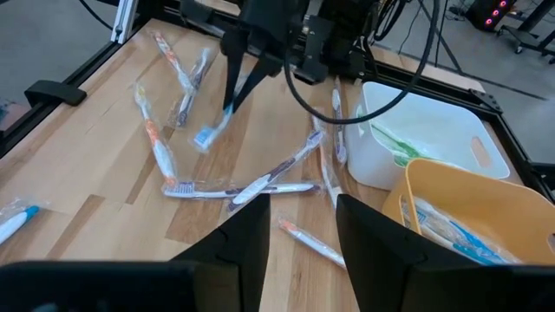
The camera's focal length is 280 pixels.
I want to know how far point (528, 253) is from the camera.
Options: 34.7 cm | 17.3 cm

34.7 cm

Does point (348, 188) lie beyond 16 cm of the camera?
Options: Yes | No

Yes

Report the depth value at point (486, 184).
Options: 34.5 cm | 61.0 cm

34.5 cm

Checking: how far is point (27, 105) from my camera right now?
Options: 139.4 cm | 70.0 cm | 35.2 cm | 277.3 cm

35.2 cm

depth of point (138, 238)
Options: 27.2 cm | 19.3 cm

27.2 cm

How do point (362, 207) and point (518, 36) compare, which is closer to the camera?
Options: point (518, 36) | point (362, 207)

point (362, 207)

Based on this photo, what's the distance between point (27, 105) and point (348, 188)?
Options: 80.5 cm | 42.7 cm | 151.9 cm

42.7 cm

